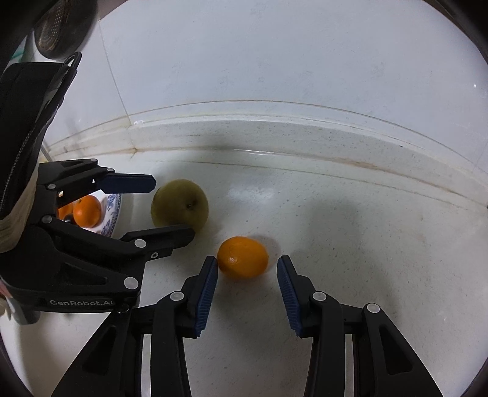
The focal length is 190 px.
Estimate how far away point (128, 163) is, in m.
0.25
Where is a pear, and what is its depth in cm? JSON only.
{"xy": [178, 203], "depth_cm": 13.2}
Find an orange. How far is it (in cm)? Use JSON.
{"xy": [241, 256], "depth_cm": 11.9}
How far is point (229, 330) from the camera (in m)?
0.11
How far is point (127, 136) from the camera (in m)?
0.25
